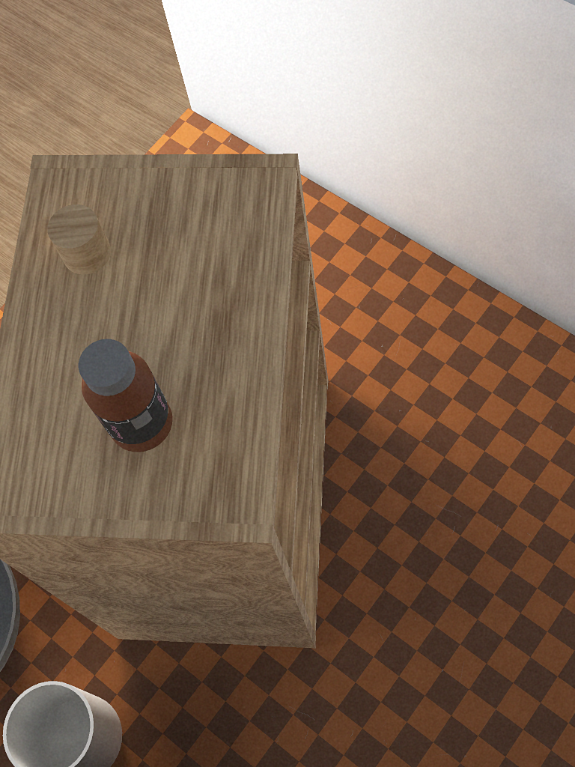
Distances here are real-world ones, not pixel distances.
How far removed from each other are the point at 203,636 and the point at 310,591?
11.5 cm

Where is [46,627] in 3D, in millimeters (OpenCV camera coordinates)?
(-244, 247, 1018)

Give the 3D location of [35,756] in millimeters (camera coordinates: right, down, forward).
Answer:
(-235, 348, 936)

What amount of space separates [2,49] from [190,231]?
5.748 feet

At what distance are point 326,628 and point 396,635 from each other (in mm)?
69

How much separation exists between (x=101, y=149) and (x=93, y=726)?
1.476 meters

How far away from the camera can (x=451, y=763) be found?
0.932m

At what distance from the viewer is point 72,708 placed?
3.212 ft

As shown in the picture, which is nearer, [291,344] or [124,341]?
[124,341]

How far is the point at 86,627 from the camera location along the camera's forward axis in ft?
3.327

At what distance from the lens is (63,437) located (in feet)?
2.148

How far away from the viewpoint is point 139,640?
1004 millimetres

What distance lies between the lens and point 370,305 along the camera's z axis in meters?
1.130

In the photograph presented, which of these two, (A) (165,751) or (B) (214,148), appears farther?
(B) (214,148)

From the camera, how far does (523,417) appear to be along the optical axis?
1060 mm

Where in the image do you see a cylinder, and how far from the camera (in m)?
(79,239), 0.673 m

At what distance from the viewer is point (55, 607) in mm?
1025

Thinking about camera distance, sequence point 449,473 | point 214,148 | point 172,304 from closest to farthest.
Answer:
point 172,304
point 449,473
point 214,148
